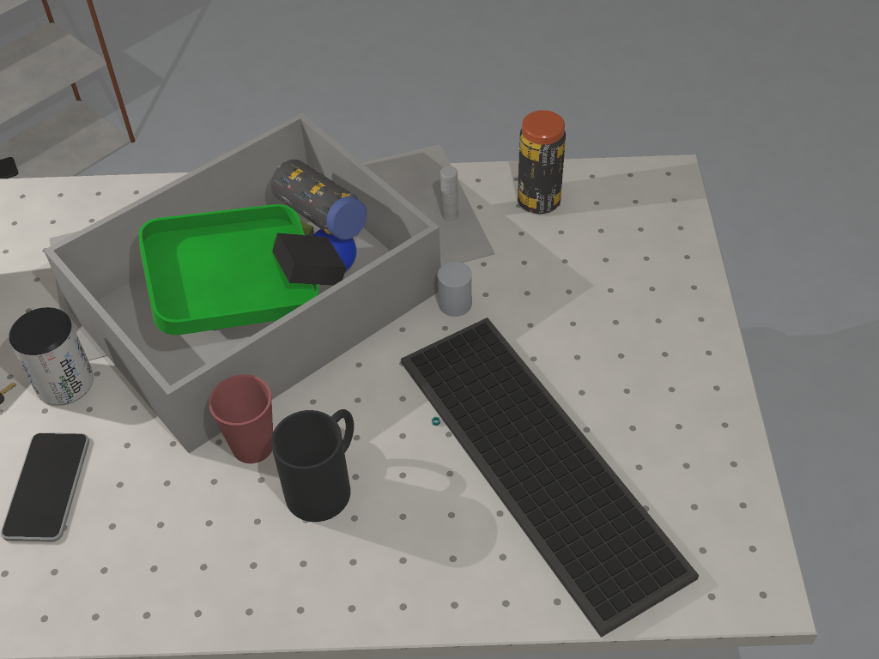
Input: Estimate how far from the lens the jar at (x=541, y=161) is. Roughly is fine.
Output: about 1.5 meters
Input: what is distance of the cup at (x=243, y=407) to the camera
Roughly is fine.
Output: about 1.3 meters
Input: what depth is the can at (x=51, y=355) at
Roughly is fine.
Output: about 1.3 meters
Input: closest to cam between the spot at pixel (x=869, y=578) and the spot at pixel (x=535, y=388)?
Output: the spot at pixel (x=535, y=388)
